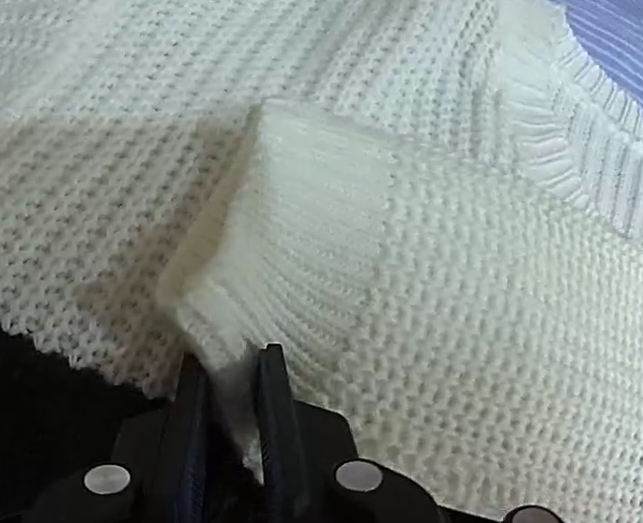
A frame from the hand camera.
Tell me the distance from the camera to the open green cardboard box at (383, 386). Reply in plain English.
I'd need a view that shows the open green cardboard box, and this one doesn't.
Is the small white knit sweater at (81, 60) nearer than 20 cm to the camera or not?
Yep.
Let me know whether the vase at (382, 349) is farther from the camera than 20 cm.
I don't see any vase in this image.
